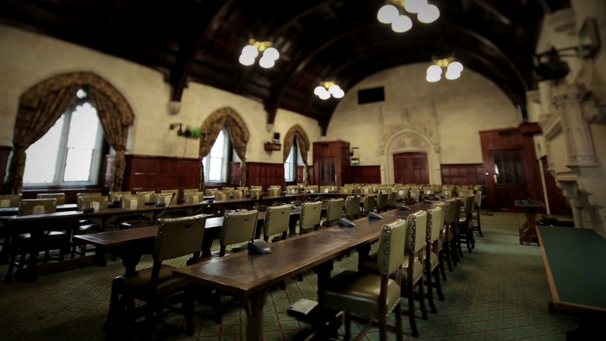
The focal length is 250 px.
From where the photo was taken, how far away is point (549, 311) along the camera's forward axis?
232 centimetres

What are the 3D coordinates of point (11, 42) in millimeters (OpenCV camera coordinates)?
(-6783, -2971, 5719)

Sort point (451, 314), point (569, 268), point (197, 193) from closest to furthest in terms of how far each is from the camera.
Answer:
point (569, 268) → point (451, 314) → point (197, 193)

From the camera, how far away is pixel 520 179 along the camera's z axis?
10.1m

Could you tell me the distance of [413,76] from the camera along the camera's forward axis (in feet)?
43.5

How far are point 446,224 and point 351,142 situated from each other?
1182cm

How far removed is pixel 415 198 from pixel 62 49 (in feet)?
33.7

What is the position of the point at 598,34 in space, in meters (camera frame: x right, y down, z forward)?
(3.91, -1.81, 3.26)

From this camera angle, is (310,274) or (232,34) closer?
(310,274)

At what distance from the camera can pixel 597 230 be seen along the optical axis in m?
3.95

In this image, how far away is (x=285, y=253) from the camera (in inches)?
70.1

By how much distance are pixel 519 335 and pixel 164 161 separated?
9.15m

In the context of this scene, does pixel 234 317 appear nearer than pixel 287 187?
Yes

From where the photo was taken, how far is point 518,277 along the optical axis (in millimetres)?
3201

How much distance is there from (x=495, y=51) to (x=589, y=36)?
6761 mm

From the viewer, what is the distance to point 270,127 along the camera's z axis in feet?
38.8

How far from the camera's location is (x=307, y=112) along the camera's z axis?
14039 mm

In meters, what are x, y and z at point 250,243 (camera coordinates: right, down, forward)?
(-0.39, 0.53, 1.81)

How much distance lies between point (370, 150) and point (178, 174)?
998 centimetres

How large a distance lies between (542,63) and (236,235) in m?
5.43

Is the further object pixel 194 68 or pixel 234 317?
pixel 194 68

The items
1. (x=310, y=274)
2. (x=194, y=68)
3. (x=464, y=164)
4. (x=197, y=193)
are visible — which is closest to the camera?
(x=310, y=274)

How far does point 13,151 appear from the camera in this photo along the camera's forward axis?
5742 mm
